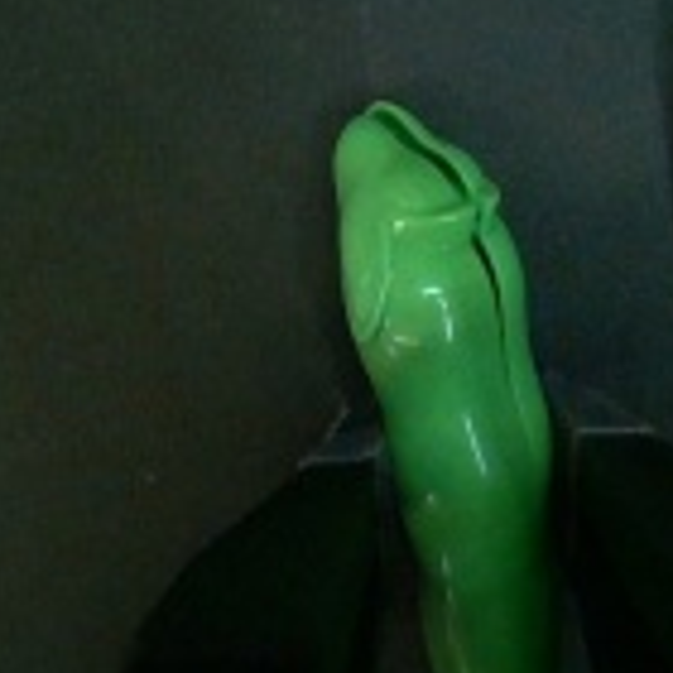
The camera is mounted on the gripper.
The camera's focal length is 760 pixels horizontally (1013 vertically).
- point column 98, row 127 camera depth: 5.7 inches
- far object point column 535, row 459 vs point column 36, row 314: point column 36, row 314
- point column 31, row 540 range from camera: 6.2 inches
- point column 175, row 425 camera range: 6.0 inches
- point column 122, row 98 depth: 5.6 inches
- point column 362, row 16 depth estimate: 5.4 inches
